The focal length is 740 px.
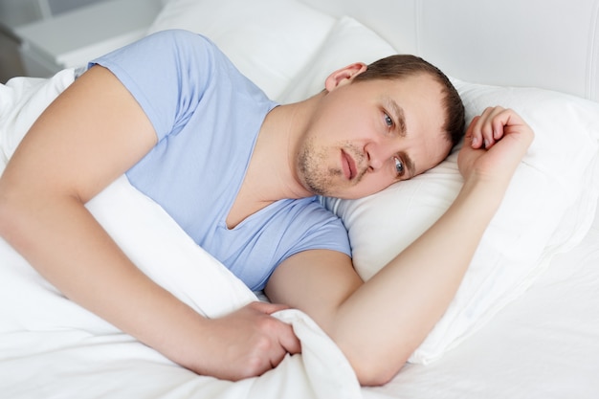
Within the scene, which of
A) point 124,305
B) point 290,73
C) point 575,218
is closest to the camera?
point 124,305

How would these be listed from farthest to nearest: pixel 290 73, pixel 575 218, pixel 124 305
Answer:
1. pixel 290 73
2. pixel 575 218
3. pixel 124 305

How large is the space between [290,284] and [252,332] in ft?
0.62

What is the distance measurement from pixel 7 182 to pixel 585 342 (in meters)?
0.87

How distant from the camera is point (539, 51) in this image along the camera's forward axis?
1.33 meters

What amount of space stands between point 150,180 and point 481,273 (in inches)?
22.0

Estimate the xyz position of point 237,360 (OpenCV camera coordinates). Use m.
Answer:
(-0.09, 0.23, 1.05)

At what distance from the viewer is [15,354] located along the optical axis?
1045 millimetres

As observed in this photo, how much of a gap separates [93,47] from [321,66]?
0.91 metres

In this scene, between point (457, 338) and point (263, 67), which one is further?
point (263, 67)

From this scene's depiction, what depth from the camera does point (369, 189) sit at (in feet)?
4.27

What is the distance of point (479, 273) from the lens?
113 centimetres

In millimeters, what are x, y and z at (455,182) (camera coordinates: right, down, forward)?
(264, -29, 1250)

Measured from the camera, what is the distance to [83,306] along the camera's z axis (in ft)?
3.59

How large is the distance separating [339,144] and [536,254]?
0.36m

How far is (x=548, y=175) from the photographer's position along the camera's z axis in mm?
1205

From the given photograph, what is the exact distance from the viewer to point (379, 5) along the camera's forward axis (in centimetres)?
169

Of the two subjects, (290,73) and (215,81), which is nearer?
(215,81)

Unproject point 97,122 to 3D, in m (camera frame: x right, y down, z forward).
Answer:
(-0.31, -0.12, 1.12)

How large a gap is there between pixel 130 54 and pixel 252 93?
0.28 m

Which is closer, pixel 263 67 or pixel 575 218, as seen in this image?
pixel 575 218

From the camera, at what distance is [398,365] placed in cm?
107

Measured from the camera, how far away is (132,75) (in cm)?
118
